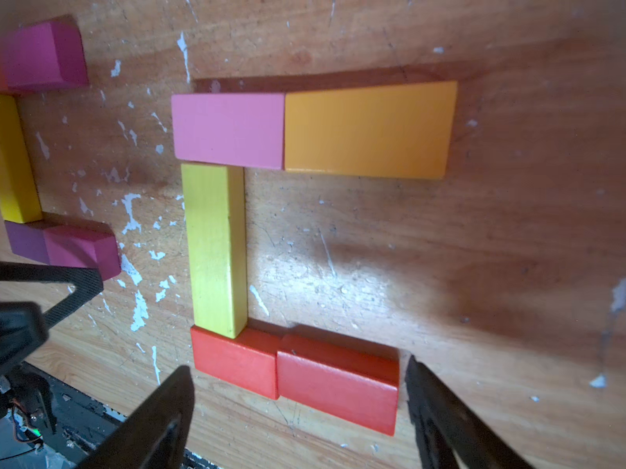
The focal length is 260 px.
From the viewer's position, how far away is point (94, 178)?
7.23 inches

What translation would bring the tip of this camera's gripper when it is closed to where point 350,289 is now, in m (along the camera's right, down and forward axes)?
(0.022, -0.023, 0.039)

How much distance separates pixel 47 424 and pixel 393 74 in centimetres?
48.8

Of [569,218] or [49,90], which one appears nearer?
[569,218]

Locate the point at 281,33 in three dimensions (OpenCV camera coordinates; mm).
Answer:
(-14, -84, 116)

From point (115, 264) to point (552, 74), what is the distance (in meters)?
0.259

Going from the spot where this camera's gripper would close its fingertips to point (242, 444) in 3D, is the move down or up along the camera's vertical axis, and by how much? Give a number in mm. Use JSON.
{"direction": "down", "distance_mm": 95}

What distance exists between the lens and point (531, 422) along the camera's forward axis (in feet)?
0.392

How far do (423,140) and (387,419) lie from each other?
0.118 meters

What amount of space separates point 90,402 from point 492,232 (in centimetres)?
38.5

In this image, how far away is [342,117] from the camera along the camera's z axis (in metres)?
0.100

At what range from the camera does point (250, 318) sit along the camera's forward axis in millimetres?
162

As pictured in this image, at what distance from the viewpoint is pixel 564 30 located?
8.7cm

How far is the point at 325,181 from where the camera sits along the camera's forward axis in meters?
0.125

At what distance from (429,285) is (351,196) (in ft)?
0.168

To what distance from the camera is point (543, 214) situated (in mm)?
100

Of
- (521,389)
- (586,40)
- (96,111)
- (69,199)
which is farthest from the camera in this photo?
(69,199)

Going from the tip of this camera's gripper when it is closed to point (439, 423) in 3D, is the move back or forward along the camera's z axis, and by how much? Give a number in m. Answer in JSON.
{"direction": "back", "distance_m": 0.018}

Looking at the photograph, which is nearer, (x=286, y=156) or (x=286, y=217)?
(x=286, y=156)

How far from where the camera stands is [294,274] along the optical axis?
14.4 cm

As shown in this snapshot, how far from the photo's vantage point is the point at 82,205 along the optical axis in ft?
0.642

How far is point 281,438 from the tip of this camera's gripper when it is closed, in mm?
115

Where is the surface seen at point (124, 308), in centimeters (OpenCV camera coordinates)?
(-15.3, 5.6, 20.7)

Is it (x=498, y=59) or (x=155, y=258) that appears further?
(x=155, y=258)

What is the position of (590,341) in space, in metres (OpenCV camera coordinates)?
(0.105, 0.038, 0.105)

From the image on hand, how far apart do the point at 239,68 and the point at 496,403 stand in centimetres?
18.8

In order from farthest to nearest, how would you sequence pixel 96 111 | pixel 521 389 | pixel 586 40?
1. pixel 96 111
2. pixel 521 389
3. pixel 586 40
